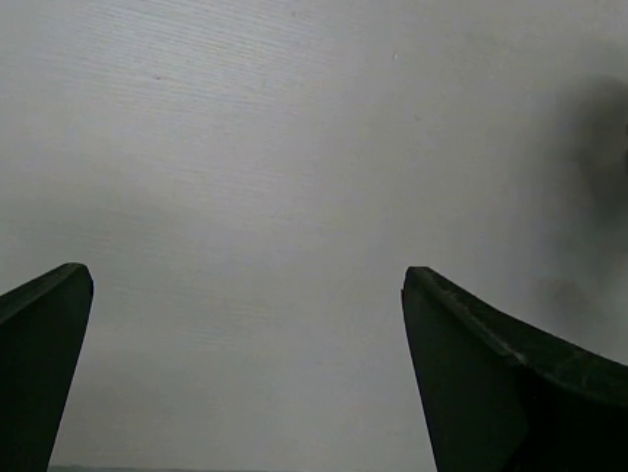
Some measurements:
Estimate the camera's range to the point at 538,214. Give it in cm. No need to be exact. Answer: 53 cm
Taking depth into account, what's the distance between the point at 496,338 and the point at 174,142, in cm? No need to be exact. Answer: 36 cm
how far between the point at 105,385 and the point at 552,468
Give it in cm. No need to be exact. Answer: 40 cm
